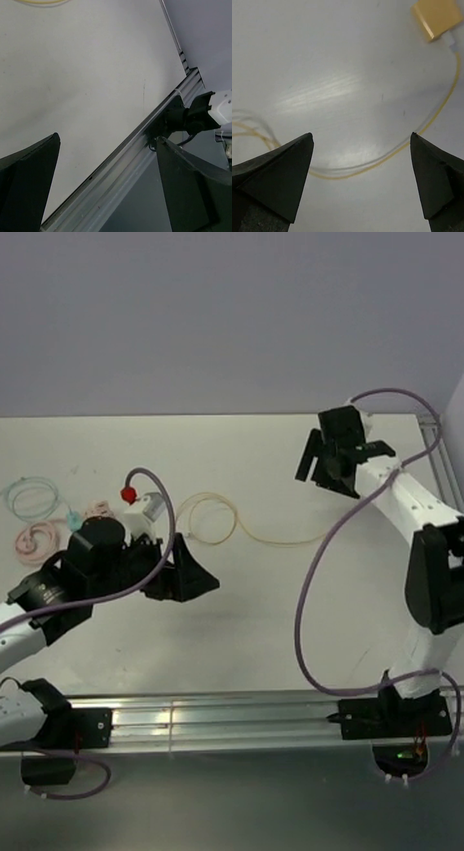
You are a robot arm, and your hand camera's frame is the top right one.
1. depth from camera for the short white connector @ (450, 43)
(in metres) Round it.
0.21 metres
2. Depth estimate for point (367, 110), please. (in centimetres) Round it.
26 centimetres
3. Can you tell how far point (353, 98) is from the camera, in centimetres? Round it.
26 centimetres
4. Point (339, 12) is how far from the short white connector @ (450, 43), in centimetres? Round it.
14 centimetres
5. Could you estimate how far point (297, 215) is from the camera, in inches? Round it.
13 inches
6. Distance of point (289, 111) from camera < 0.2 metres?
no
